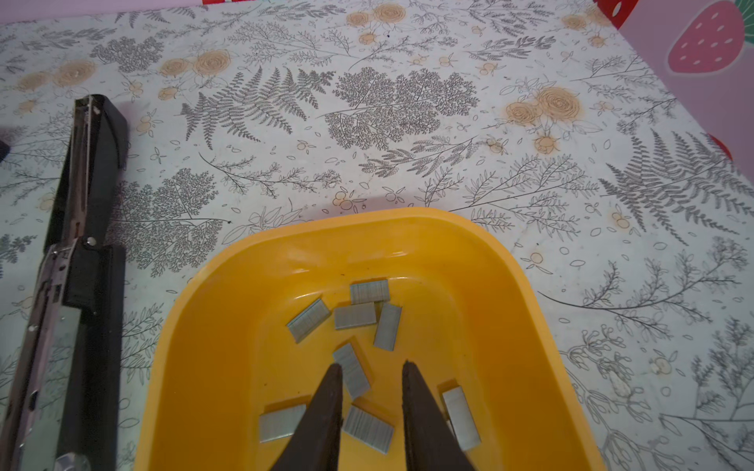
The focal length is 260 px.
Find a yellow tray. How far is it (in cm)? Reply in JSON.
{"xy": [231, 365], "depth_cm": 14.5}
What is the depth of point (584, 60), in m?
0.286
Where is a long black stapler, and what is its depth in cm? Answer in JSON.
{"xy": [61, 414], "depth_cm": 13.5}
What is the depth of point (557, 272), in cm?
18.9
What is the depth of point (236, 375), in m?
0.147
